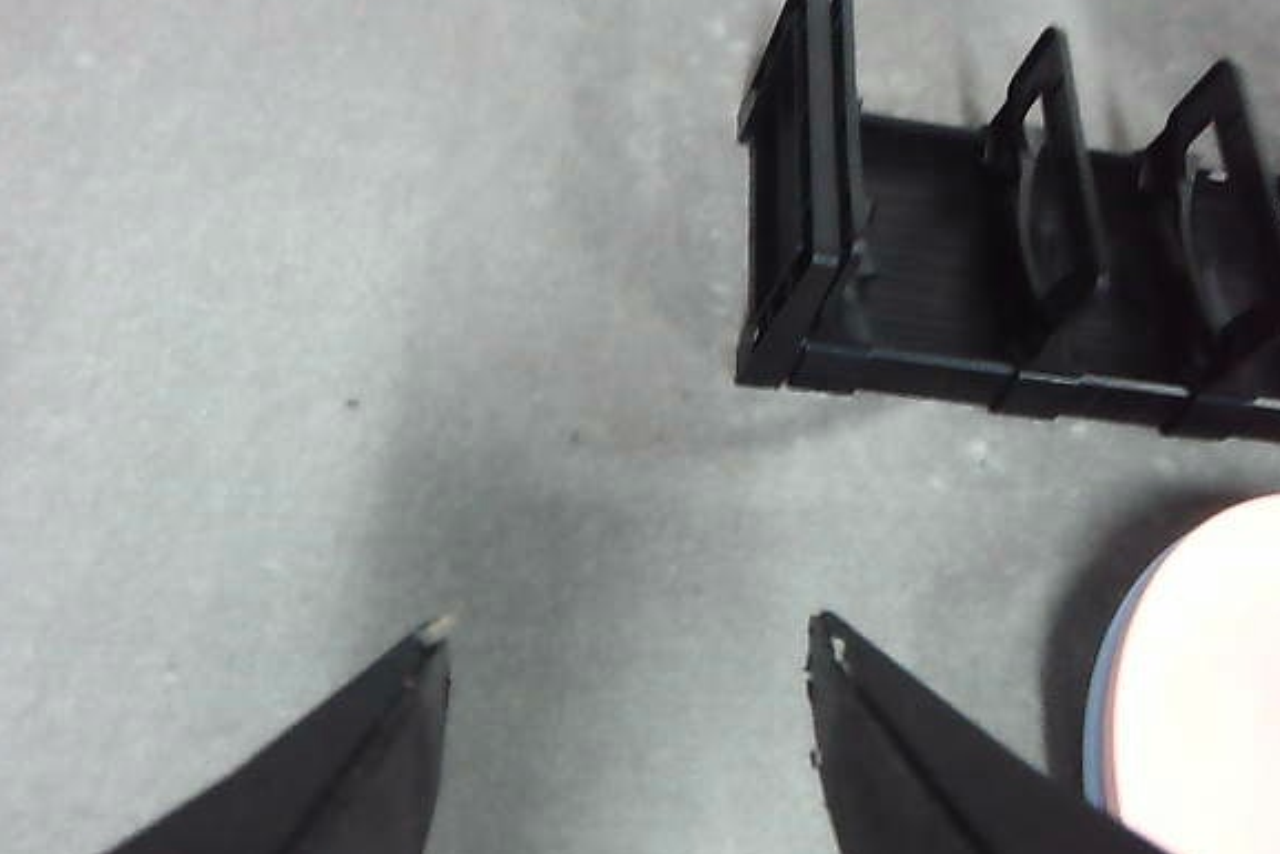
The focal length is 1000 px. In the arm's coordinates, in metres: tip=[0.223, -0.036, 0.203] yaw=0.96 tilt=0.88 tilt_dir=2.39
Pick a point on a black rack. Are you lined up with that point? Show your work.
Black rack: at (1006, 267)
Spot straight below the gripper: (526, 833)
Offset right in the image ~ 0.169 m
Offset up in the image ~ 0.199 m
Image right, in the arm's axes = (cos(yaw), sin(yaw)) = (cos(0.96), sin(0.96)) = (0.574, 0.819)
Image up, in the arm's axes = (-sin(yaw), cos(yaw)) = (-0.819, 0.574)
Move = offset right * image right + offset up * image up = 0.169 * (0.574, 0.819) + 0.199 * (-0.819, 0.574) = (-0.066, 0.253) m
New position = tip + move = (0.223, -0.036) + (-0.066, 0.253) = (0.157, 0.217) m
Length of the move = sqrt((-0.066)**2 + 0.253**2) = 0.261 m
Lined up (within 0.02 m)? 0.261 >= 0.02, so no
